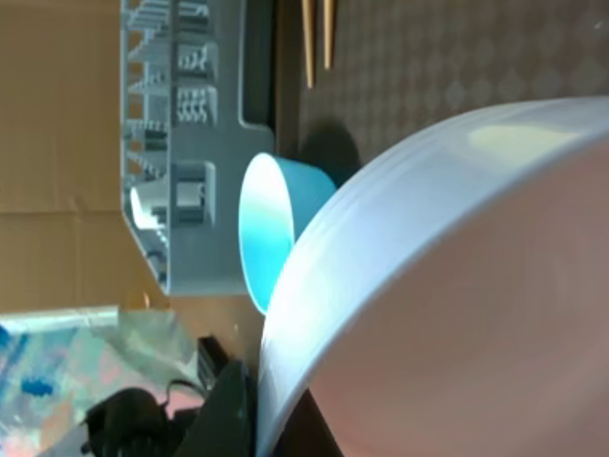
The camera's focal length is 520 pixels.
Estimate the camera's range to point column 281, row 230. A rough figure will do. Don't use digits.
=> Four hundred forty-seven millimetres.
What is the distance between point column 268, row 165 and point column 141, row 359, measured point to point? A rough figure will do. Don't use digits.
=> Eight hundred fifty-seven millimetres.
Which is the far one, point column 560, row 201 or point column 337, row 262?
=> Point column 560, row 201.
In this image, is point column 141, row 359 over 2000 millimetres away from the camera? Reply YES or NO.
=> NO.
Camera distance of point column 127, row 2? A rough figure will do. Don't use digits.
=> Eight hundred fifty millimetres.
What's the camera's distance to point column 268, row 165? A rough figure will do. Don't use digits.
=> Three hundred eighty-six millimetres.
